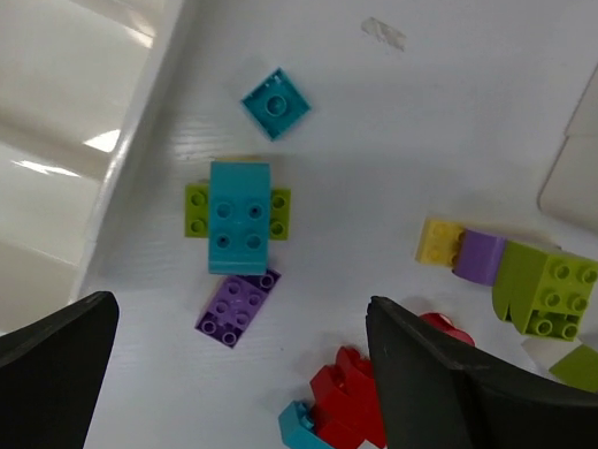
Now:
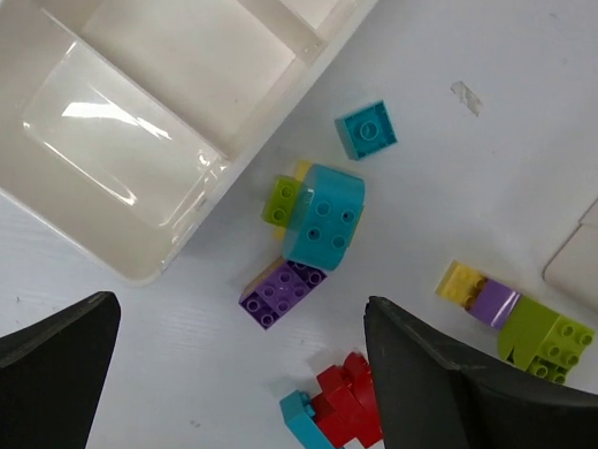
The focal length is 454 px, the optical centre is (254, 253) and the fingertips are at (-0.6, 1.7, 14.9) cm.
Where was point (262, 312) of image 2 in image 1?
[223, 331]
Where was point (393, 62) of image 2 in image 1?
[285, 20]
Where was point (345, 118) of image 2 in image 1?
[244, 99]
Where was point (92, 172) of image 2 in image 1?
[3, 231]
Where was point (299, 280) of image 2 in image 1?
[251, 287]
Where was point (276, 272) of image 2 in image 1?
[224, 285]
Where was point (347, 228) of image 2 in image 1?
[258, 224]
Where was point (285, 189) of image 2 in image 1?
[195, 197]
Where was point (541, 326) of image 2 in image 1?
[532, 273]
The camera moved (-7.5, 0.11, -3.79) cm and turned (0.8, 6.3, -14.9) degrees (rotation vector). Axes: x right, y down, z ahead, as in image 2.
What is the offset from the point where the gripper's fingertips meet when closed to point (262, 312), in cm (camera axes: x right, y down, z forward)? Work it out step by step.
Same point in image 1: (223, 331)
Lens distortion: small
Without the rotation = (223, 331) rotated by (-0.8, -6.3, 14.9) degrees = (152, 321)
Parallax in x = 152 − 262 = -110 px
Pixels from centre = 152 − 254 = -102 px
Depth = (focal length × move right − pixels from centre × move ahead) ÷ parallax = (454 × (-7.5) − (-102) × (-3.79)) ÷ (-110) = (-3405 − 386.58) ÷ (-110) = -3791.58 ÷ (-110) = 34.5 cm
Right of the camera = (x − centre x) × depth ÷ focal length = (262 − 254) × 34.5 ÷ 454 = 0.6 cm
Down from the camera = (y − centre y) × depth ÷ focal length = (312 − 253) × 34.5 ÷ 454 = 4.5 cm
From the fingertips = (right, down, depth) − fingertips = (0.6, 4.5, 34.5) − (-0.6, 1.7, 14.9) = (1.2, 2.8, 19.6) cm
Is that point where the fingertips would close? no
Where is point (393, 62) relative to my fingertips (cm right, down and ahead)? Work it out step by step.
Same point in image 1: (285, 20)
Lens distortion: small
Without the rotation = (285, 20) rotated by (-0.8, -6.3, 14.9) degrees = (293, 39)
Parallax in x = 293 − 393 = -100 px
Pixels from centre = 293 − 254 = 39 px
Depth = (focal length × move right − pixels from centre × move ahead) ÷ parallax = (454 × (-7.5) − 39 × (-3.79)) ÷ (-100) = (-3405 − (-147.81)) ÷ (-100) = -3257.19 ÷ (-100) = 32.6 cm
Right of the camera ≈ 10.1 cm
Down from the camera ≈ -13.8 cm
From the fingertips = (right, down, depth) − fingertips = (10.1, -13.8, 32.6) − (-0.6, 1.7, 14.9) = (10.7, -15.5, 17.7) cm
Is that point where the fingertips would close? no
